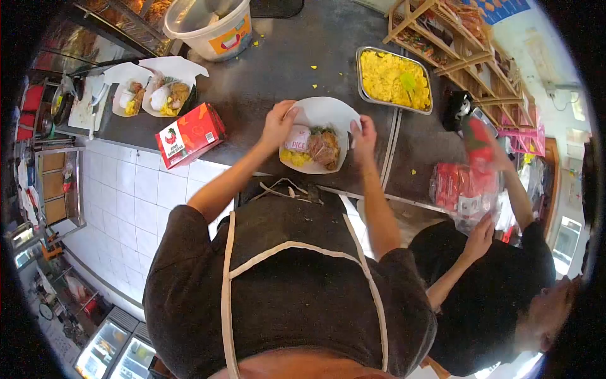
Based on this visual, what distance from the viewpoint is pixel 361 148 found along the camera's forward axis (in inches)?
18.06

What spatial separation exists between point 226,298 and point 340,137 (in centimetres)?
49.6

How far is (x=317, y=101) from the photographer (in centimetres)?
49.3

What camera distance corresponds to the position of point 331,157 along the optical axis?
21.75 inches

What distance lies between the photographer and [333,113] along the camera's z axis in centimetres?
51.6

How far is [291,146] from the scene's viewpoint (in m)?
0.532

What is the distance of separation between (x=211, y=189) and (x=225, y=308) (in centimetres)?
25.3

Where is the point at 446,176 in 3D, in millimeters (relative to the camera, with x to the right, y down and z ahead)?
(549, -39, 590)

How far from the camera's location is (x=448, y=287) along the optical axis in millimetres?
388

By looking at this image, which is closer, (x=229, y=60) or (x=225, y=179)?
(x=225, y=179)

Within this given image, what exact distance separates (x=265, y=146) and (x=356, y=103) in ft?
1.188

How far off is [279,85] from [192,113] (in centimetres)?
27.7

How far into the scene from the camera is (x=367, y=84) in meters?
0.524

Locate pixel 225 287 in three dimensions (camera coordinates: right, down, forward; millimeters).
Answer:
(-76, 100, 163)

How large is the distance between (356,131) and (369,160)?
7.9 centimetres

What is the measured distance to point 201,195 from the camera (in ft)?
1.100

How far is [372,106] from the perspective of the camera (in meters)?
0.582

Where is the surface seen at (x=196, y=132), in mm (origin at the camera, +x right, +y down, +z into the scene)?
(-266, -136, 419)

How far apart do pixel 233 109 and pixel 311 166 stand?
29.6 cm
